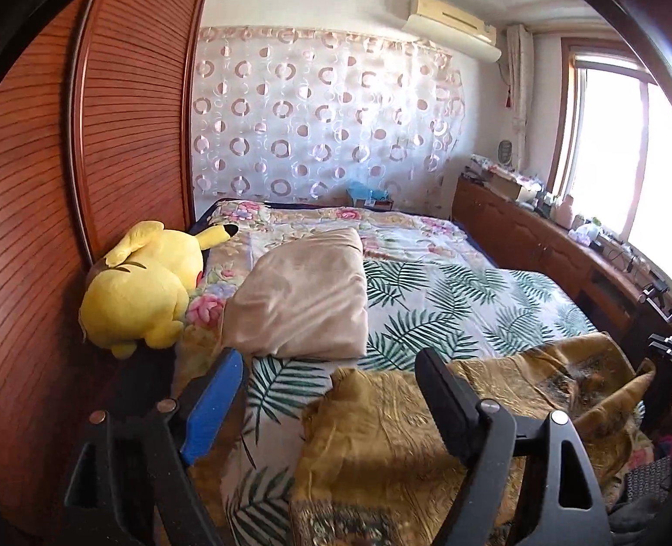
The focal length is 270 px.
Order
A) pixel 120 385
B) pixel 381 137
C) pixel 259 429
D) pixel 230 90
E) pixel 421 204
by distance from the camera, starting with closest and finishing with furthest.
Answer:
pixel 259 429, pixel 120 385, pixel 230 90, pixel 381 137, pixel 421 204

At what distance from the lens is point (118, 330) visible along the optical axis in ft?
1.219

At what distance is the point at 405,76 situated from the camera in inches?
64.99

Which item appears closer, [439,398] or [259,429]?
[439,398]

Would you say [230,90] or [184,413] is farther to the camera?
[230,90]

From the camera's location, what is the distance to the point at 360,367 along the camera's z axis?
0.273 m

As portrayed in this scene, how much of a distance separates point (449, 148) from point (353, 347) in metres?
2.287

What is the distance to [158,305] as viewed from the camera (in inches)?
17.19

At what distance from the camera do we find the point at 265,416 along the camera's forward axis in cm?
21.2

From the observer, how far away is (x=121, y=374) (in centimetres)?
42.0

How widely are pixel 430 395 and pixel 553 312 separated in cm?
50.8

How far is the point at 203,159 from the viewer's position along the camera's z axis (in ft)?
5.827

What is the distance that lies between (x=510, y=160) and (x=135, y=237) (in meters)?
2.634

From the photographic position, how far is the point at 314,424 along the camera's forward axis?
189 mm

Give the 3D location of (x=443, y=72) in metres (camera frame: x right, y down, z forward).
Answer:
(0.901, -1.680, 1.635)

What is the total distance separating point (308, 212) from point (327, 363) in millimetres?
1204

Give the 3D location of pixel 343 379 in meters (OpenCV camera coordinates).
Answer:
(0.006, 0.084, 0.201)

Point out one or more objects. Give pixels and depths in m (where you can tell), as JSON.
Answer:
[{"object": "beige pillow", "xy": [300, 295], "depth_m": 0.321}, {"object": "leaf-print sheet", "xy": [443, 295], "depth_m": 0.406}, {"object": "yellow plush", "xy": [139, 291], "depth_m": 0.409}, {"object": "wardrobe", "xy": [53, 209]}]
